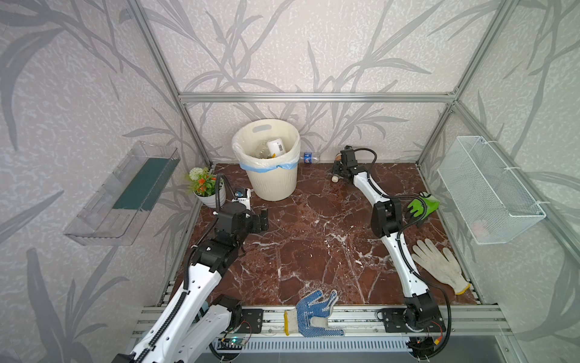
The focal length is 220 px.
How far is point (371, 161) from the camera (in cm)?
94.7
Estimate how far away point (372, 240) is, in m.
0.95
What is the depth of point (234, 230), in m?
0.56
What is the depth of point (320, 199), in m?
1.09
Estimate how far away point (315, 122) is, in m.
1.10
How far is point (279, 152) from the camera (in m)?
0.95
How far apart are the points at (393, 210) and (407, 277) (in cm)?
22.0
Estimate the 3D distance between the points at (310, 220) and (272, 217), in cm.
17.7
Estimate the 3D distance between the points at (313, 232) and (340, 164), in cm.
35.6
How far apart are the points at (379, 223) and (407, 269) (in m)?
0.16
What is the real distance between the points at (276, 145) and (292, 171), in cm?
15.7
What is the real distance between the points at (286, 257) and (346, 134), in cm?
67.7
